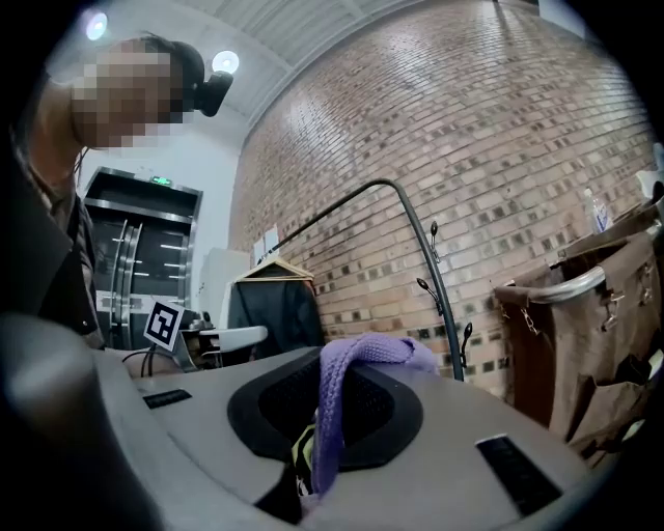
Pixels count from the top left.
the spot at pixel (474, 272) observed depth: 18.6 inches
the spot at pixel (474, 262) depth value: 18.7 inches
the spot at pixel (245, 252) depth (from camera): 62.6 inches
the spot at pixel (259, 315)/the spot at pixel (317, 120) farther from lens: the spot at pixel (317, 120)
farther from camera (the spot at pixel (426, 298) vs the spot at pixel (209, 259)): the spot at pixel (209, 259)
